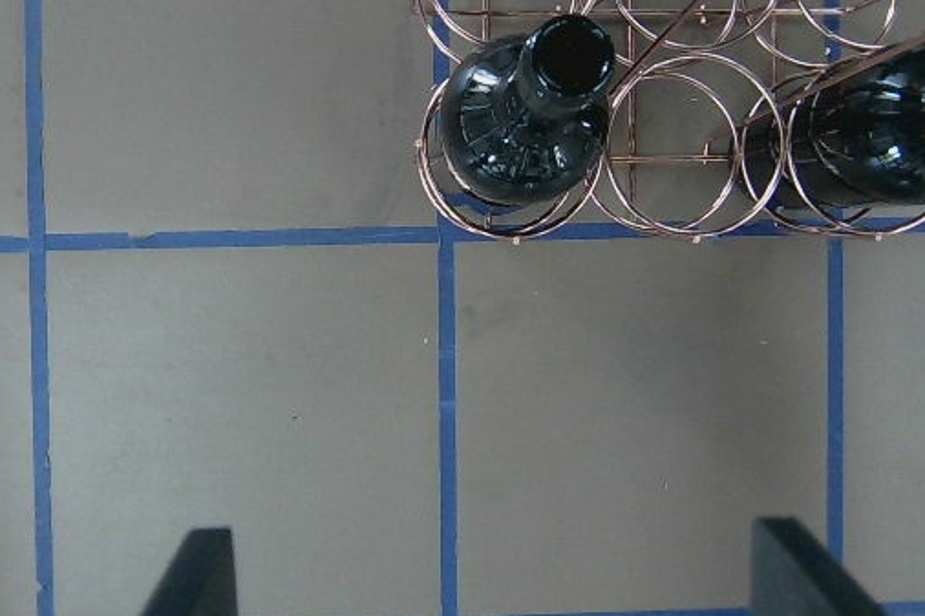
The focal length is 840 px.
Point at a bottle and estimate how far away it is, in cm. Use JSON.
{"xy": [523, 101], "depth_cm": 28.5}
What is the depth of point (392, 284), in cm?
51.0
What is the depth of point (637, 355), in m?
0.514
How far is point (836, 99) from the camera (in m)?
0.376
